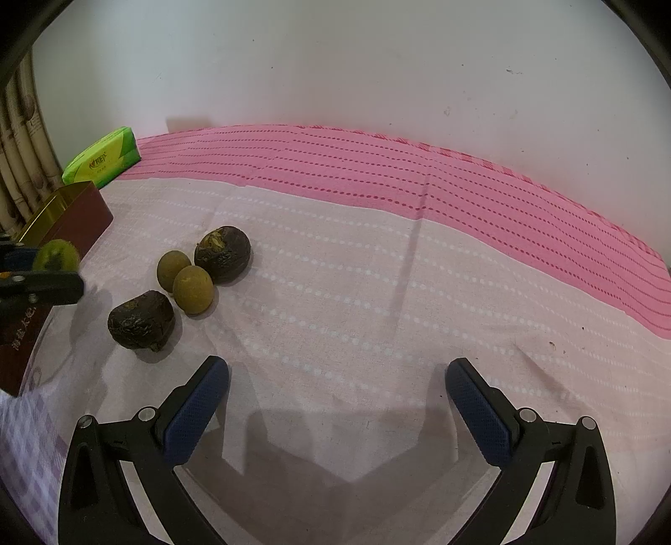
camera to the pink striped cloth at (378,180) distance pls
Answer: The pink striped cloth at (378,180) sits about 20.3 centimeters away.
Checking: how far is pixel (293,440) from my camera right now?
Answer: Roughly 9.3 centimeters.
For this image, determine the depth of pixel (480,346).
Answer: Approximately 11.8 centimeters.
